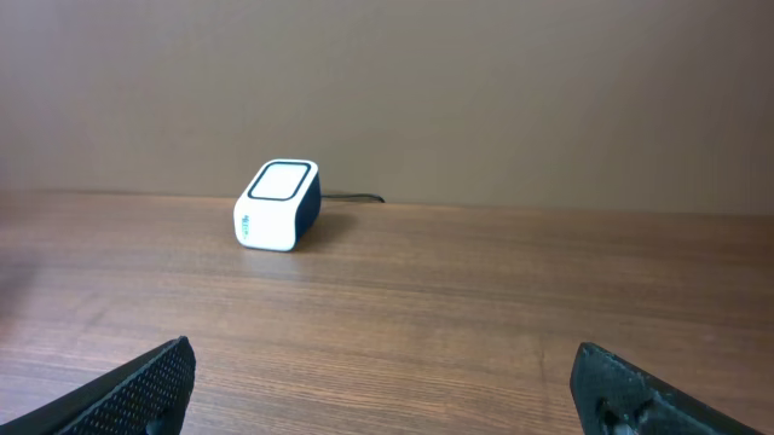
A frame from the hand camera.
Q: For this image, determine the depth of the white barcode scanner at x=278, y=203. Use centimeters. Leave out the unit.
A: 50.1
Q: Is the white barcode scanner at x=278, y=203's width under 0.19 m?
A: Yes
